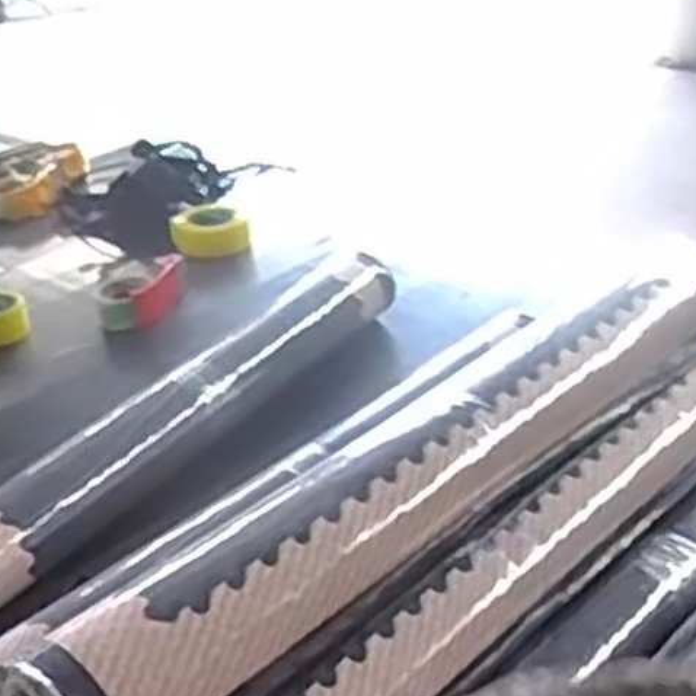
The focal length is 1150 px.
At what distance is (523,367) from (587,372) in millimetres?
55

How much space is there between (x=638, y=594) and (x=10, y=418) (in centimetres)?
85.2

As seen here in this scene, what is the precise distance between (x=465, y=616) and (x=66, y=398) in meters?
0.83

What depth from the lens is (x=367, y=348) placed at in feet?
5.26

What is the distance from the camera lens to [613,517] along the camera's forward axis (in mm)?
957

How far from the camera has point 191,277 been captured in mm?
1852

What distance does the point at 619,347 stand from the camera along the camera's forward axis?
3.316ft

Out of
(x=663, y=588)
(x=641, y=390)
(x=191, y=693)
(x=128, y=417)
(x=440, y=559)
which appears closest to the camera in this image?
(x=191, y=693)

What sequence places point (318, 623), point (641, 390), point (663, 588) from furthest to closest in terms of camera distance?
point (641, 390)
point (663, 588)
point (318, 623)

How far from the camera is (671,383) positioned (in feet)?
3.49

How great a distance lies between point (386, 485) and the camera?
80.8 centimetres

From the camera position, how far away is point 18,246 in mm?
2196

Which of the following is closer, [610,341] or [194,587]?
[194,587]

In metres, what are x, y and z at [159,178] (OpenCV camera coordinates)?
(-0.347, -0.310, 2.124)

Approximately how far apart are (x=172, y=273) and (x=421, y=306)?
1.322ft

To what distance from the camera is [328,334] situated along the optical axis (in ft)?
5.04

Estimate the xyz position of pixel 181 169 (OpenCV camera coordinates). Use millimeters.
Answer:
(-310, -329, 2148)

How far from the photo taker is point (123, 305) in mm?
1703

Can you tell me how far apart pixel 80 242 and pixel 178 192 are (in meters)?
0.21

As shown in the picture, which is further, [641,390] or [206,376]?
[206,376]

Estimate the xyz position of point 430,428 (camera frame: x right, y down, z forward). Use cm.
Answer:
(6.1, 6.1, 86.3)

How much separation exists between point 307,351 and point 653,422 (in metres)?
0.56

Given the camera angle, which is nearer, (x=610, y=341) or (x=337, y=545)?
(x=337, y=545)
